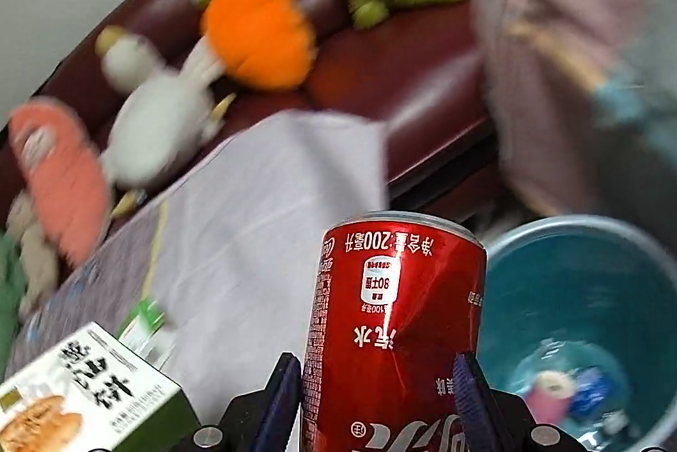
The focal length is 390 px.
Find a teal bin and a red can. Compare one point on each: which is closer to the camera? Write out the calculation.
Teal bin: at (576, 287), depth ~ 39.5 cm
Red can: at (399, 287), depth ~ 10.6 cm
Depths: 10.6 < 39.5
Answer: red can
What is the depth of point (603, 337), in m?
0.445
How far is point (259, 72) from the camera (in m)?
0.809
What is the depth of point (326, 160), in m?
0.522
